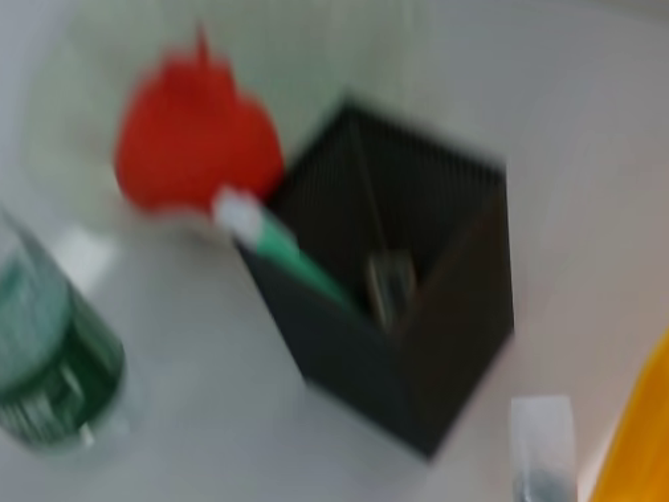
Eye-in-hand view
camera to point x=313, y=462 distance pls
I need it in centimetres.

37.4 centimetres

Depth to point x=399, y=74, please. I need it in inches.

18.1 inches

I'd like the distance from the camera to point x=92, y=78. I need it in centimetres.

49.5 centimetres

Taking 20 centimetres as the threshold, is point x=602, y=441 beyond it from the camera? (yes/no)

yes

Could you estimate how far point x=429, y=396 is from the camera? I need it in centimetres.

32.6 centimetres

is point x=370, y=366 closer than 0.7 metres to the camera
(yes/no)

yes

